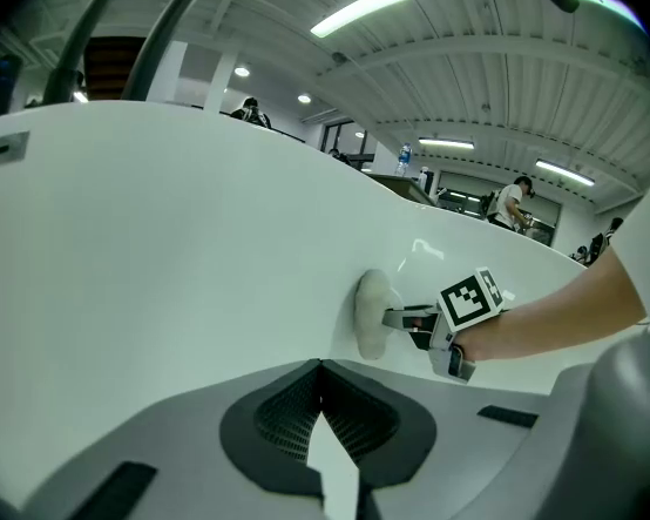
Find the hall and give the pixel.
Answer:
(516, 200)

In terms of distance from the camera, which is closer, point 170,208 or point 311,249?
point 170,208

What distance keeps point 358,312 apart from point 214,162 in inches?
12.37

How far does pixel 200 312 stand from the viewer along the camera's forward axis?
0.531 feet

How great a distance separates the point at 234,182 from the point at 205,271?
0.098m

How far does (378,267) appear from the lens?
35.8 cm

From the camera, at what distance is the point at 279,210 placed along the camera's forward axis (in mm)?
206

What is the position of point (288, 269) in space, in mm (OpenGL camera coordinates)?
(-48, -12, -227)

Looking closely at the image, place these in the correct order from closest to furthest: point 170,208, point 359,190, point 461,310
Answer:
point 170,208
point 461,310
point 359,190

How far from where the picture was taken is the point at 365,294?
0.313 meters

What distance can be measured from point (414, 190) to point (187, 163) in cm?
101.1

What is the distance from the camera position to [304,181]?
22.0 centimetres

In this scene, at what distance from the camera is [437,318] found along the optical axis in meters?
0.227

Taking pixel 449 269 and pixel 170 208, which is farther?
pixel 449 269

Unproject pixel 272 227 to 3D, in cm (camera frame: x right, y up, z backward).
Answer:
(-6.2, 4.0, -20.4)

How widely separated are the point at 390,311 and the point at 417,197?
879 mm

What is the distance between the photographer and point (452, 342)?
0.642 ft

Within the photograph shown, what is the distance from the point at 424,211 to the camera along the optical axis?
40.5 cm
